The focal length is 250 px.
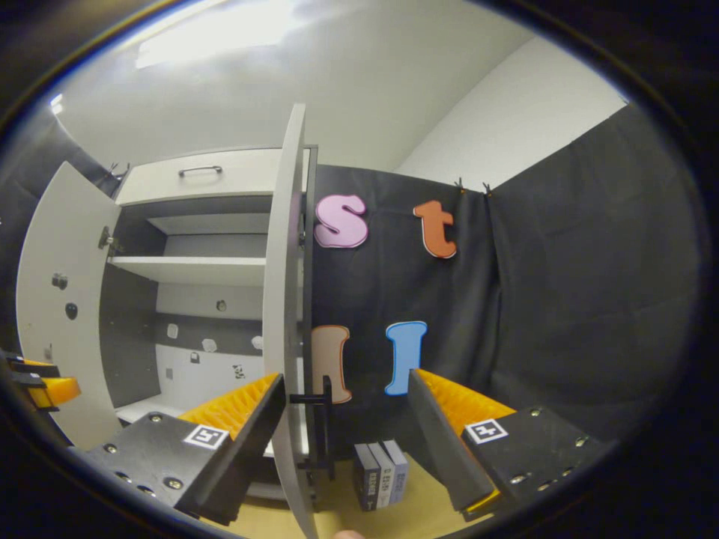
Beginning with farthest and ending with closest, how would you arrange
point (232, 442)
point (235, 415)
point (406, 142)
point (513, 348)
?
point (406, 142)
point (513, 348)
point (235, 415)
point (232, 442)

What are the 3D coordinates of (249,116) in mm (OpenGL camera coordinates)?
(-816, 1357, -1363)

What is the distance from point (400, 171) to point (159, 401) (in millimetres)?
2560

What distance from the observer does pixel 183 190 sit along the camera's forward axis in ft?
1.346

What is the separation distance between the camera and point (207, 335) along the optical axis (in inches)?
23.60

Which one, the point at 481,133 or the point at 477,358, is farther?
the point at 481,133

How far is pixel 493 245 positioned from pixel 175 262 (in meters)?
1.115

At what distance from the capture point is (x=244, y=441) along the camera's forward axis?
0.217 feet

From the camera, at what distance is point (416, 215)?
36.15 inches

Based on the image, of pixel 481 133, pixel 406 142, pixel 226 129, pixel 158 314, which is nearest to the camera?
pixel 158 314

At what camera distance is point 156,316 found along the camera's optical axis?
0.556 m

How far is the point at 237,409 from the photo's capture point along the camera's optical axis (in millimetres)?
90

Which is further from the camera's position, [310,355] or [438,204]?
[438,204]

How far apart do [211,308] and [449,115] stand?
7.284ft

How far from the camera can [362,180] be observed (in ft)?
3.084

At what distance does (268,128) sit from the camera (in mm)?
1542

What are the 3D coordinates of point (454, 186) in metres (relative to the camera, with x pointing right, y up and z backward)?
(0.469, 0.463, -1.055)

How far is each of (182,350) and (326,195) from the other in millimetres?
807

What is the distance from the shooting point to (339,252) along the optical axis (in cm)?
81.5

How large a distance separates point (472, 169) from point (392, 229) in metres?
0.868

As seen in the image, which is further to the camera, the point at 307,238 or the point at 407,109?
the point at 407,109

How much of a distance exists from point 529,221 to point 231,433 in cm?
107.9

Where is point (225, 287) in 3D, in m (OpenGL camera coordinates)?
(-0.410, -0.062, -0.653)
